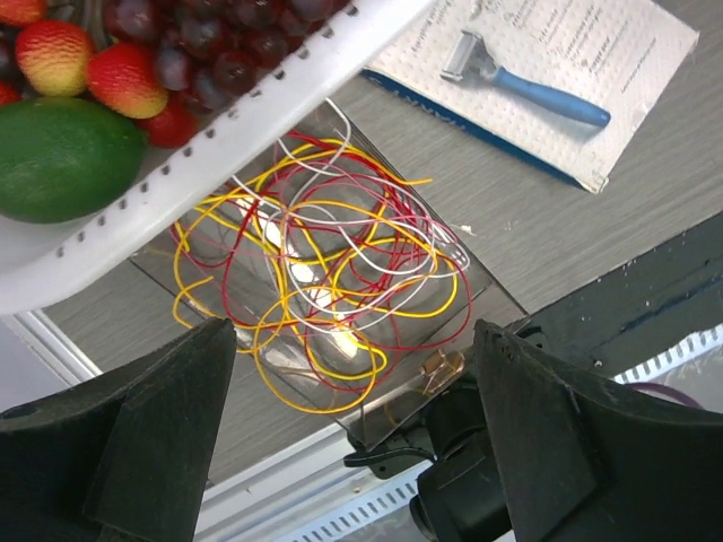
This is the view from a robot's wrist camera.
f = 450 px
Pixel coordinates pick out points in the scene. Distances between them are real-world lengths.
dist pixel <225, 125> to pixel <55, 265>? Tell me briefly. Straight-line distance, pixel <225, 125> to pixel <55, 265>: 0.095 meters.
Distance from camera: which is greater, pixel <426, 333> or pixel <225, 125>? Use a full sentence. Between pixel <426, 333> and pixel <225, 125>, the more distant from the lens is pixel <426, 333>.
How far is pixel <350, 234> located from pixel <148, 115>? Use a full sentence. Between pixel <350, 234> and pixel <148, 115>, the distance is 0.158 meters.
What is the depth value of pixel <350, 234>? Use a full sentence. The z-distance from the camera to pixel <350, 234> is 0.341 meters.
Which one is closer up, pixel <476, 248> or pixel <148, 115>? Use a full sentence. From the camera's viewpoint, the closer of pixel <476, 248> and pixel <148, 115> is pixel <148, 115>.
